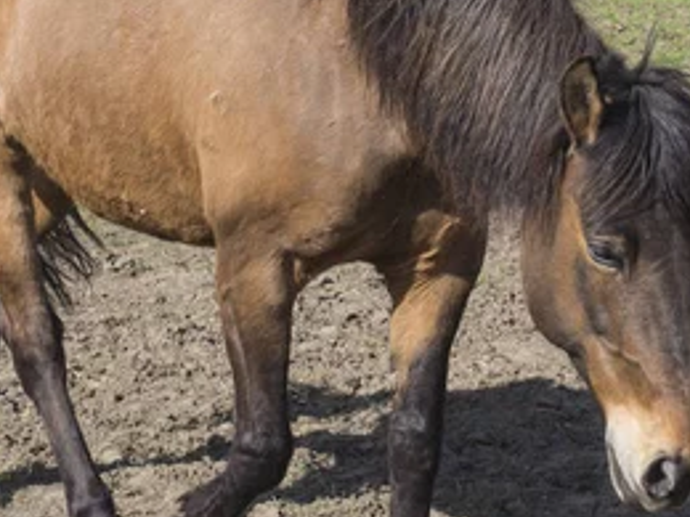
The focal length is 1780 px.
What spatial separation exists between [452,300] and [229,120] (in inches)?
24.7

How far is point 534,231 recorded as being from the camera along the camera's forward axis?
3399mm

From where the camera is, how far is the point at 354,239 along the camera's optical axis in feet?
12.2

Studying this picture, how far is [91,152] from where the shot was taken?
4.21 meters

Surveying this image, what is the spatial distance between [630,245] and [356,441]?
2103 millimetres

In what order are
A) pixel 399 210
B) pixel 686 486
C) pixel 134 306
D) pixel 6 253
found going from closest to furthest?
pixel 686 486, pixel 399 210, pixel 6 253, pixel 134 306

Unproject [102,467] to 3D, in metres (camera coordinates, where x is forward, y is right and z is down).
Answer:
(5.02, -0.67, 0.58)

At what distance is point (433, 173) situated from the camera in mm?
3651

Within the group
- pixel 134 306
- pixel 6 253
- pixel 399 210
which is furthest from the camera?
pixel 134 306

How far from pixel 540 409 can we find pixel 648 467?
7.11 feet

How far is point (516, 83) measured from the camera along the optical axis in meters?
3.42

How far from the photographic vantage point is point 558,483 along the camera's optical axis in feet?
15.8

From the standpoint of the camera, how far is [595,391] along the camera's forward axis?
3.34m

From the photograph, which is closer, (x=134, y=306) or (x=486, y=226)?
(x=486, y=226)

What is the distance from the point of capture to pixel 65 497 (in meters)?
4.64

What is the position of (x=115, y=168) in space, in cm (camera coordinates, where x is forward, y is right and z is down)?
(417, -53, -21)

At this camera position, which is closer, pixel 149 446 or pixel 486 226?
pixel 486 226

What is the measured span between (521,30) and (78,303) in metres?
3.11

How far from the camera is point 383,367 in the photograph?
5.71 metres

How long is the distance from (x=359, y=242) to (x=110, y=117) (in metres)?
0.73

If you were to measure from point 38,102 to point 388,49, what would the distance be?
3.61 feet

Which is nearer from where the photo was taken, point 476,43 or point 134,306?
point 476,43

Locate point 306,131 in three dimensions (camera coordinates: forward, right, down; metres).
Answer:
(3.62, -0.08, -0.26)
